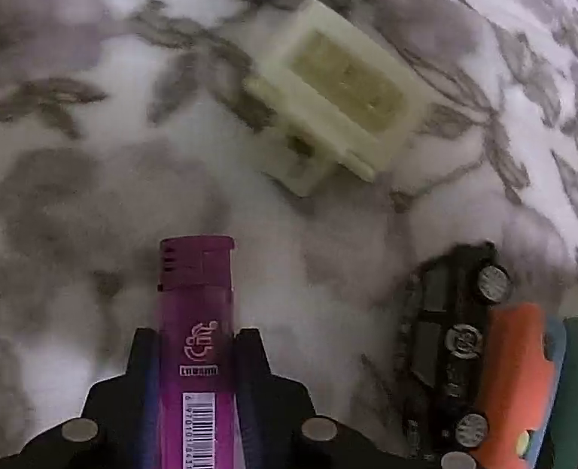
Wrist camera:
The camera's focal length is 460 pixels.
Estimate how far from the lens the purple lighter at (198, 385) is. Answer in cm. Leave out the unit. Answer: 11.3
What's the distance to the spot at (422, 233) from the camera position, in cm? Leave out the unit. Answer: 16.2
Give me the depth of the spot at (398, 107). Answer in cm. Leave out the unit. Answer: 13.7
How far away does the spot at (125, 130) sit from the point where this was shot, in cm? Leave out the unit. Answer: 13.2
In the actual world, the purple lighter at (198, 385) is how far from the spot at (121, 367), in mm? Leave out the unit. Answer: 24
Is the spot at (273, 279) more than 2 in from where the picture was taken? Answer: yes
